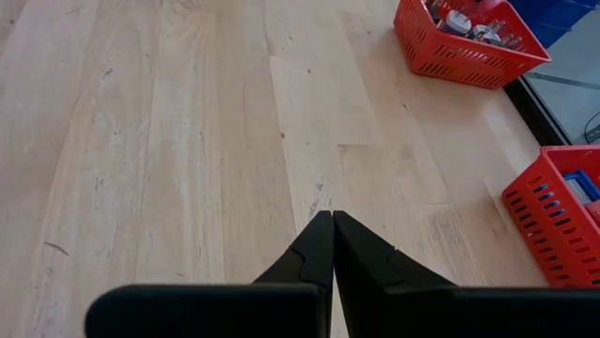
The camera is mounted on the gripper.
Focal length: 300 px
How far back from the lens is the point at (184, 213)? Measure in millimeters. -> That's 186 mm.
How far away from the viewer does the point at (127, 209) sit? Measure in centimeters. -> Depth: 17.7 cm.
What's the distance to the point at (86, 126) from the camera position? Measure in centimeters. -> About 19.5 cm from the camera.
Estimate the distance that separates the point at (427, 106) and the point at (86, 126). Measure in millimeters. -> That's roughly 297 mm.
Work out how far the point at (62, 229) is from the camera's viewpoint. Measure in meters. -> I'd estimate 0.162 m.
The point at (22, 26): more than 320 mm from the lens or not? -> no
